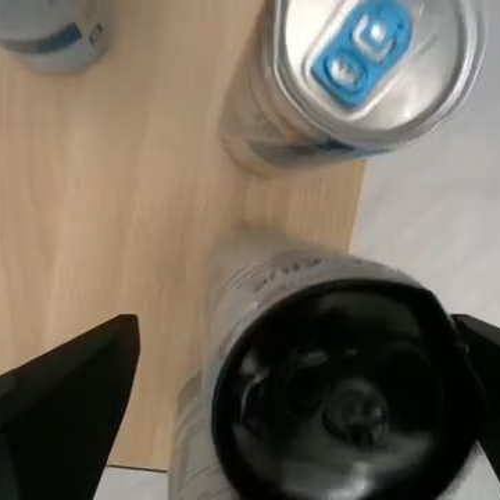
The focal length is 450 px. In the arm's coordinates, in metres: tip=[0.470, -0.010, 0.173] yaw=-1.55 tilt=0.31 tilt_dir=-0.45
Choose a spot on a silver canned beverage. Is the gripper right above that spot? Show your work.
Silver canned beverage: at (332, 389)
Going straight down, the gripper lands at: (287, 332)
Offset right in the image ≈ 0.004 m
Offset up in the image ≈ -0.006 m
Image right, in the arm's axes = (cos(yaw), sin(yaw)) = (cos(-1.55), sin(-1.55)) = (0.021, -1.000)
Image up, in the arm's axes = (-sin(yaw), cos(yaw)) = (1.000, 0.021)
Move = offset right * image right + offset up * image up = 0.004 * (0.021, -1.000) + (-0.006) * (1.000, 0.021) = (-0.006, -0.004) m
Target = tip + move = (0.470, -0.010) + (-0.006, -0.004) = (0.464, -0.014) m
Length of the move = sqrt((-0.006)^2 + (-0.004)^2) = 0.007 m
Lined up (within 0.02 m)? 0.007 < 0.02, so yes
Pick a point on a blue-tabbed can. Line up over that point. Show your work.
Blue-tabbed can: at (367, 70)
Going straight down, the gripper lands at: (287, 332)
Offset right in the image ≈ 0.017 m
Offset up in the image ≈ 0.061 m
Image right, in the arm's axes = (cos(yaw), sin(yaw)) = (cos(-1.55), sin(-1.55)) = (0.021, -1.000)
Image up, in the arm's axes = (-sin(yaw), cos(yaw)) = (1.000, 0.021)
Move = offset right * image right + offset up * image up = 0.017 * (0.021, -1.000) + 0.061 * (1.000, 0.021) = (0.061, -0.016) m
Target = tip + move = (0.470, -0.010) + (0.061, -0.016) = (0.531, -0.026) m
Length of the move = sqrt(0.061^2 + (-0.016)^2) = 0.063 m
Lined up before moving (within 0.02 m)? 0.063 >= 0.02, so no
